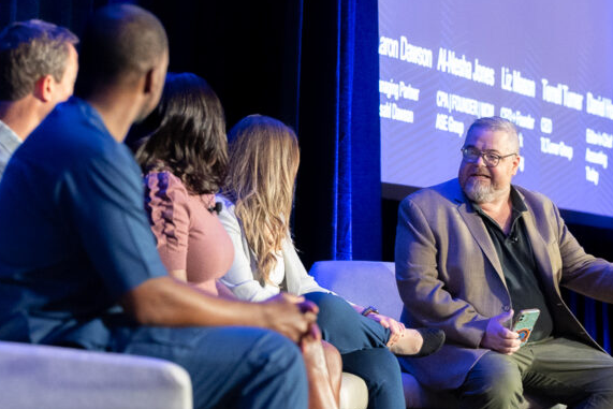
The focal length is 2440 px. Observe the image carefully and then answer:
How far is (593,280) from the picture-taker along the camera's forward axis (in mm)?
8003

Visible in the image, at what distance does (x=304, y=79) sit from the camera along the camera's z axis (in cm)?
905

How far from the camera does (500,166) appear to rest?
7633 millimetres

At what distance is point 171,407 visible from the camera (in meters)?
3.49

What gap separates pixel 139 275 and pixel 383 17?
19.1ft

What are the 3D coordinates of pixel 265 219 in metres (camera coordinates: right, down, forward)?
(-0.10, 0.04, 6.14)

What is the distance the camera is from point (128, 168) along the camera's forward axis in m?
3.60

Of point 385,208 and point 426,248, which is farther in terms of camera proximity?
point 385,208

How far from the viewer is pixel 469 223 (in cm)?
765

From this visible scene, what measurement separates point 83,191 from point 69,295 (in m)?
0.26

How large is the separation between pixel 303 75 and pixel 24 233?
5.44 meters

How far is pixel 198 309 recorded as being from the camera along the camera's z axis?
11.9 ft

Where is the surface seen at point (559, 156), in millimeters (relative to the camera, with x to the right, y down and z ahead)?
(1186, -226, 11422)

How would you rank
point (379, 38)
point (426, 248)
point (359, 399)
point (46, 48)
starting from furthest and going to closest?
point (379, 38) → point (426, 248) → point (359, 399) → point (46, 48)

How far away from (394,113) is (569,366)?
7.36 feet

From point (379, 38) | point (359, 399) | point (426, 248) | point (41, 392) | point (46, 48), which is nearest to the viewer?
point (41, 392)

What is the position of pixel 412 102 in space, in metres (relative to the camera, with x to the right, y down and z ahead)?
(0.42, -0.40, 9.61)

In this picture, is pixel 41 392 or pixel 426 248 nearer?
pixel 41 392

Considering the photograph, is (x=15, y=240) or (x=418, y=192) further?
(x=418, y=192)

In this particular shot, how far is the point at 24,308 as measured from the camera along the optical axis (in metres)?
3.69

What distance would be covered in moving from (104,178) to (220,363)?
0.33 meters

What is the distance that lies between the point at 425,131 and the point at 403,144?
0.23 m

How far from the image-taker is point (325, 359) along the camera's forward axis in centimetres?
572
